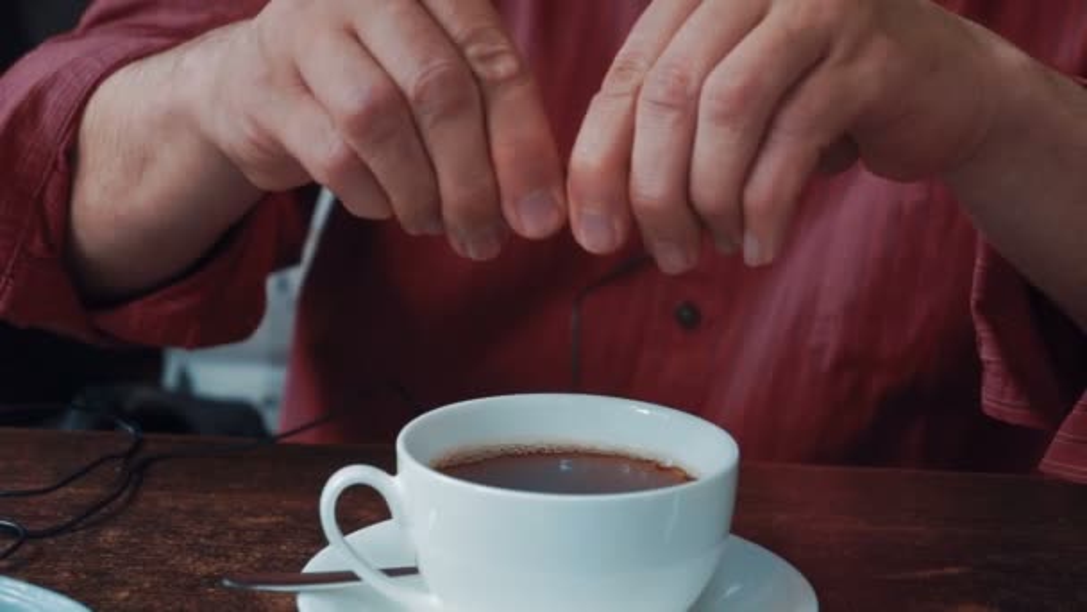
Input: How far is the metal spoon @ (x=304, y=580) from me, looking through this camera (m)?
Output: About 0.492 meters.
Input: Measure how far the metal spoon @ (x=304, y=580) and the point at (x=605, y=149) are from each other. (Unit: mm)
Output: Roughly 160 millimeters.
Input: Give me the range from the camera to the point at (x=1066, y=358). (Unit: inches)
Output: That's 28.2 inches.
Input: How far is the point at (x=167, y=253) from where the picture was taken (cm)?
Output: Close to 72.2 centimeters.
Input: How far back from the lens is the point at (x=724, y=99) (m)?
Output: It's roughly 0.504 meters from the lens.
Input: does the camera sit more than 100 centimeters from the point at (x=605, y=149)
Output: Nope
